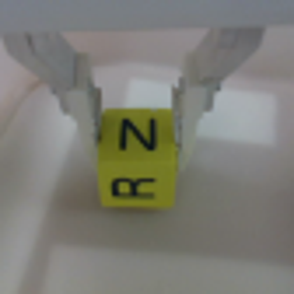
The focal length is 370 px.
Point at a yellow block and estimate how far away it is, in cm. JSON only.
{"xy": [138, 162], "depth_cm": 17.0}
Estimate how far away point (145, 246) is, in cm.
16.9
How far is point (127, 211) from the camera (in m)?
0.18
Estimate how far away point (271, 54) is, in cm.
26.1
